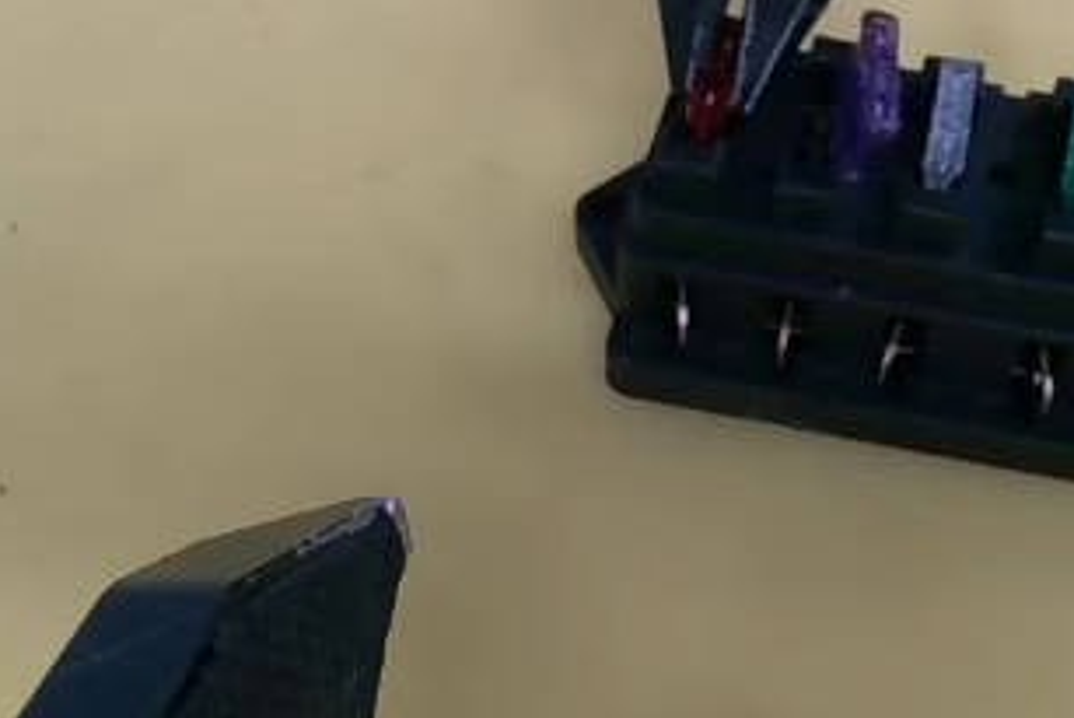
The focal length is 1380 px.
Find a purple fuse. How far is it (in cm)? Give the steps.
Pixel: (872, 75)
Endpoints: (869, 12), (869, 176)
Apparent span = 176 − 12 = 164 px
Actual span ≈ 2.1 cm
Distance = focal length × actual span ÷ apparent span = 1380 × 2.1 ÷ 164 = 17.7 cm
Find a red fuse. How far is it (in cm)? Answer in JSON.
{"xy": [711, 106], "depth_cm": 17.8}
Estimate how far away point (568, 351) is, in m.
0.201
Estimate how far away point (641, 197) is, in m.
0.180
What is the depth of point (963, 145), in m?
0.175
